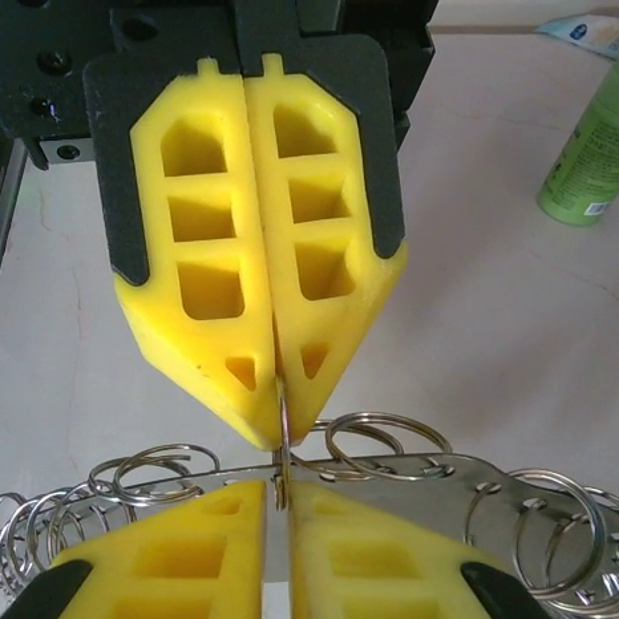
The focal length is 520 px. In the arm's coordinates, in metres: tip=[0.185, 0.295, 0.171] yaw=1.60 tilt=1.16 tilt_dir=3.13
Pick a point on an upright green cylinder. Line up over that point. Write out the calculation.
Upright green cylinder: at (606, 144)
Spot straight below the gripper: below the image
Gap right in the image ≈ 0.231 m
Gap up in the image ≈ 0.281 m
Image right, in the arm's axes = (cos(yaw), sin(yaw)) = (cos(1.60), sin(1.60)) = (-0.029, 1.000)
Image up, in the arm's axes = (-sin(yaw), cos(yaw)) = (-1.000, -0.029)
Move = gap right × image right + gap up × image up = 0.231 × (-0.029, 1.000) + 0.281 × (-1.000, -0.029) = (-0.288, 0.223) m
New position = tip + move = (0.185, 0.295) + (-0.288, 0.223) = (-0.103, 0.518) m
Length of the move = √((-0.288)² + 0.223²) = 0.364 m
Lined up before moving (within 0.02 m)? 0.364 ≥ 0.02, so no
